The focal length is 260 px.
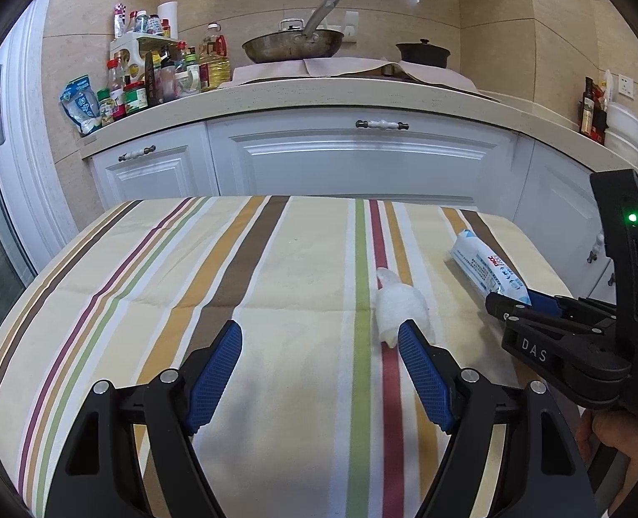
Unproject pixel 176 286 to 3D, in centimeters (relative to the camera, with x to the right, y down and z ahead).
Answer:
(-14.1, 2.8, 22.8)

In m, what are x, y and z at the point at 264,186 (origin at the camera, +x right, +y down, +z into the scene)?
(-0.130, -0.173, 0.588)

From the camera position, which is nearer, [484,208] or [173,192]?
[173,192]

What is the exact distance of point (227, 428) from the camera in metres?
0.13

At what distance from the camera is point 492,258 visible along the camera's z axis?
0.615ft

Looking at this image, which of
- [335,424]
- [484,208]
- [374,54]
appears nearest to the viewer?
[335,424]

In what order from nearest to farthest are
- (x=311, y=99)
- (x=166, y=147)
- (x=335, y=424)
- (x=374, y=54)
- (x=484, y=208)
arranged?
(x=335, y=424), (x=311, y=99), (x=166, y=147), (x=484, y=208), (x=374, y=54)

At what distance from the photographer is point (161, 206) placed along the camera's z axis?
1.261ft

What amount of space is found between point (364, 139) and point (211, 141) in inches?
13.75

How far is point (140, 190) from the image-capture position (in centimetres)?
55.0

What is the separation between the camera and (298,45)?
51.7cm

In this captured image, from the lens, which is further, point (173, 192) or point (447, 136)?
point (173, 192)

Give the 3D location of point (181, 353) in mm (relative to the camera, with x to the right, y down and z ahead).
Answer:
(-106, 73, 169)

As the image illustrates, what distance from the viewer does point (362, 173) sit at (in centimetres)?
57.1

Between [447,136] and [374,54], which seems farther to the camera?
[374,54]

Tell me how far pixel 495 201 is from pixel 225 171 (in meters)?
0.75

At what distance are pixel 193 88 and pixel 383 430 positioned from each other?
0.81 meters

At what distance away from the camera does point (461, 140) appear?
0.52 m

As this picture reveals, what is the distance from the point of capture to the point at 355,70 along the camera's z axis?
1.519 feet

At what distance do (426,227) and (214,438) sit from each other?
0.31 metres

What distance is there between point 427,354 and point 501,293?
0.431ft

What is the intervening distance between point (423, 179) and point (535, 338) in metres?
0.57

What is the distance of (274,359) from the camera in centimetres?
16.9
